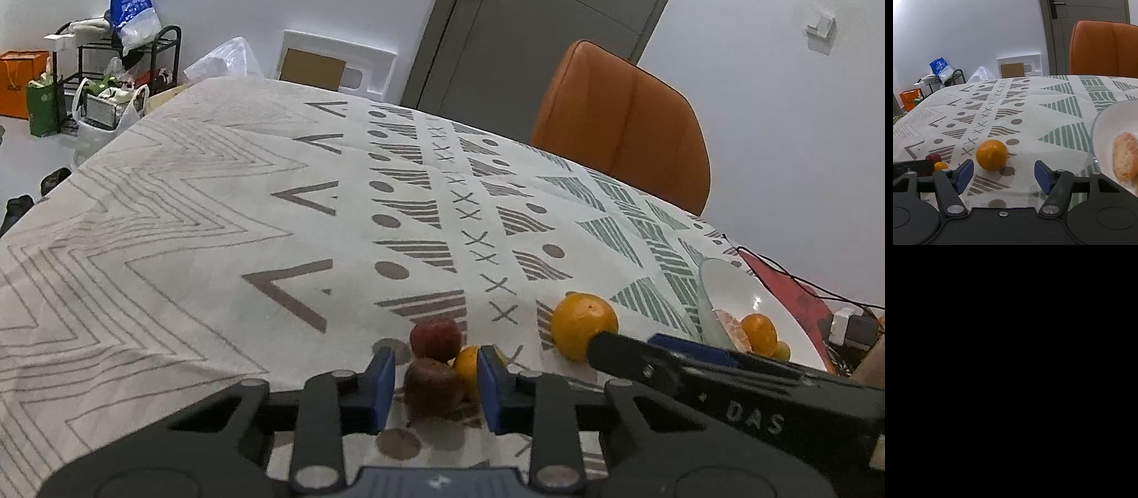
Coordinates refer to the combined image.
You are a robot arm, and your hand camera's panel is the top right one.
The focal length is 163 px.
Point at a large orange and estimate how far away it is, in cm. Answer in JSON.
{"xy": [992, 154], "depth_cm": 17.8}
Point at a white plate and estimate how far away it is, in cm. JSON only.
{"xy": [1107, 119], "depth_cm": 17.4}
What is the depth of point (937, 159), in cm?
20.3
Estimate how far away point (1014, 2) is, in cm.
120.1
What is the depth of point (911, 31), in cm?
160.2
